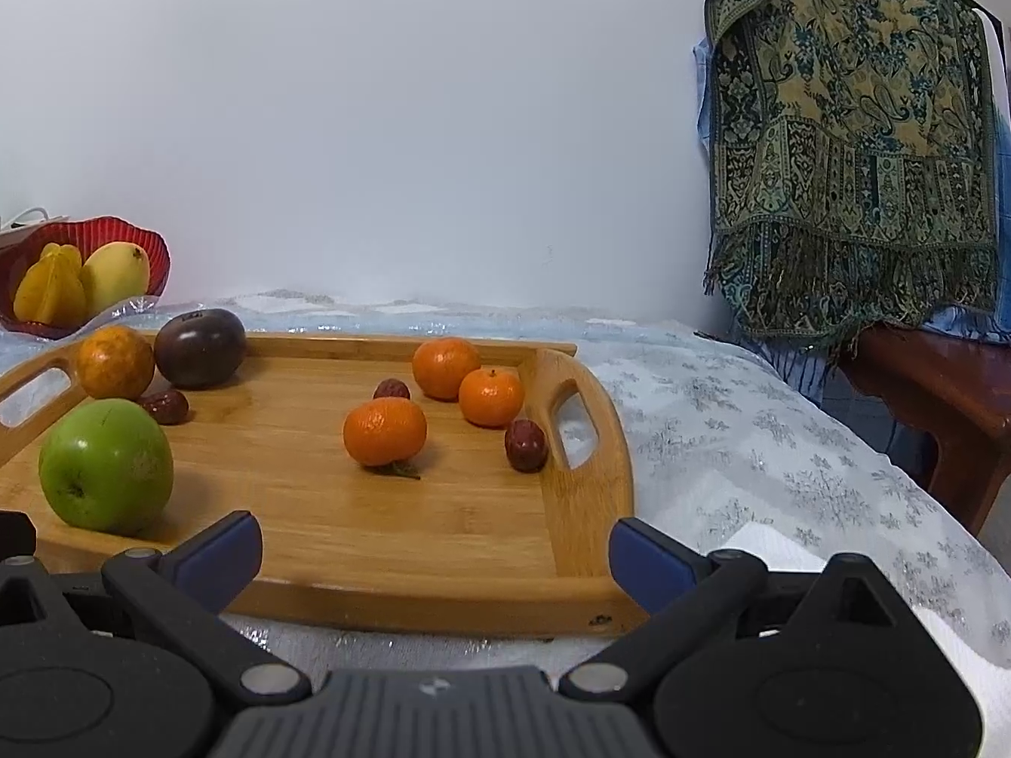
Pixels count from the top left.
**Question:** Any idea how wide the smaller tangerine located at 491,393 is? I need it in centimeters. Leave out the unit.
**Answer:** 3.7

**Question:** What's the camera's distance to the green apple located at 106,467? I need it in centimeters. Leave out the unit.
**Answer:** 18.9

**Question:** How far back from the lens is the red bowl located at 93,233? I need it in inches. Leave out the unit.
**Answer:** 23.9

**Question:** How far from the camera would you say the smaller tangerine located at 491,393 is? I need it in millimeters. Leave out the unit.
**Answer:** 312

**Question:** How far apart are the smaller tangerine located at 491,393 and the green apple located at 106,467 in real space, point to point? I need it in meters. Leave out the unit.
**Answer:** 0.202

